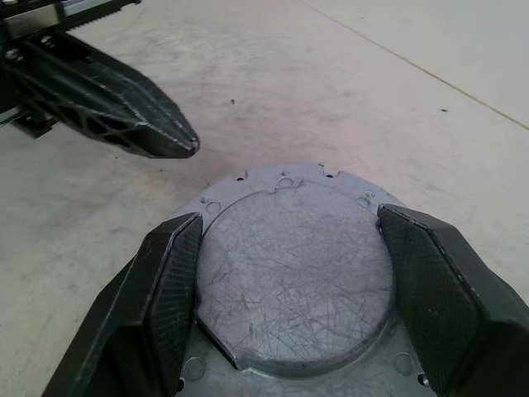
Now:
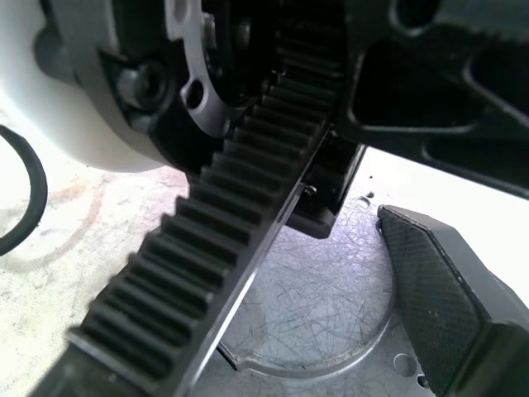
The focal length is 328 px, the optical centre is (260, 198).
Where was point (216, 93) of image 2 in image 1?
moved
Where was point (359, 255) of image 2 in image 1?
moved
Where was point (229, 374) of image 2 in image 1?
moved
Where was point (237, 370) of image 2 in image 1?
moved
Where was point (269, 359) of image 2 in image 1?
moved
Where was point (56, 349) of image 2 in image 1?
hidden
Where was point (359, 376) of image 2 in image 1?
moved
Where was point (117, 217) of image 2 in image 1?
hidden
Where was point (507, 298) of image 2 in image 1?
on the gripper
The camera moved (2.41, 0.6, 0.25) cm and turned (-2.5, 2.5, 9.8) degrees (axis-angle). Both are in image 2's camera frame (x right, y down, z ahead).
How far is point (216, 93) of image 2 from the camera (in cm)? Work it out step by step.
Same point in image 1: it moved, so can't triangulate
Estimated depth ~ 6.5 cm
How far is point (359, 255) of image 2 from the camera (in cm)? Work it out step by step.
Same point in image 1: it moved, so can't triangulate
Estimated depth ~ 10.0 cm
